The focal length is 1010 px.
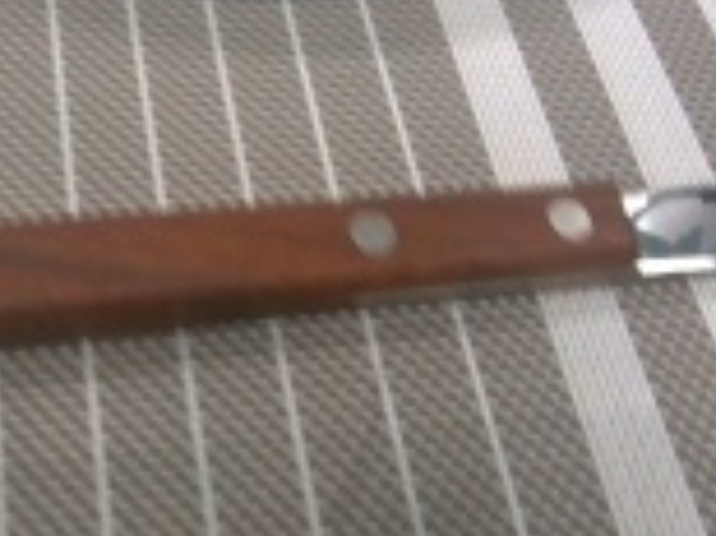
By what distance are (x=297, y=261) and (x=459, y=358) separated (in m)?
0.03

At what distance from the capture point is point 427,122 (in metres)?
0.16

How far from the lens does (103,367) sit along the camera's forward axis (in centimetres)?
12.8

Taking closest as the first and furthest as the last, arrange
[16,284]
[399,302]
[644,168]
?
[16,284]
[399,302]
[644,168]

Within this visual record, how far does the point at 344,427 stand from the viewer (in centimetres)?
13.0

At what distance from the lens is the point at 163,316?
5.04 inches

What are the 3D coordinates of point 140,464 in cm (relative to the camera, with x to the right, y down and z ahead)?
(-2.7, 2.5, 12.2)

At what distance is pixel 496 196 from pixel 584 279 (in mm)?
17

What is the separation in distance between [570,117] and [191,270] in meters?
0.07

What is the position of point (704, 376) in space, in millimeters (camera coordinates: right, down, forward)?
(46, 15, 145)

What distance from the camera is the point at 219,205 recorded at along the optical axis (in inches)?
5.72

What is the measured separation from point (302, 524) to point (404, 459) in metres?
0.02

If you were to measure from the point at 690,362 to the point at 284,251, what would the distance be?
5.8cm

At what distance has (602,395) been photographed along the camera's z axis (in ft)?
0.46

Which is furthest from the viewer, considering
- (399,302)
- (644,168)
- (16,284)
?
(644,168)

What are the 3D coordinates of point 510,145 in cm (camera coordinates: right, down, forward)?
(2.2, -1.8, 16.1)

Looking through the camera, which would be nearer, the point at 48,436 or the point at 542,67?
the point at 48,436

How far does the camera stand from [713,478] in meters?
0.14

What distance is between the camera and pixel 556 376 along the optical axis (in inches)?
5.53

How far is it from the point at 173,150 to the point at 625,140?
0.07m

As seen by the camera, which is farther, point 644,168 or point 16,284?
point 644,168

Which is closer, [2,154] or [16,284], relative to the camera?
[16,284]

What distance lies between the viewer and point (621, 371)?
143 millimetres
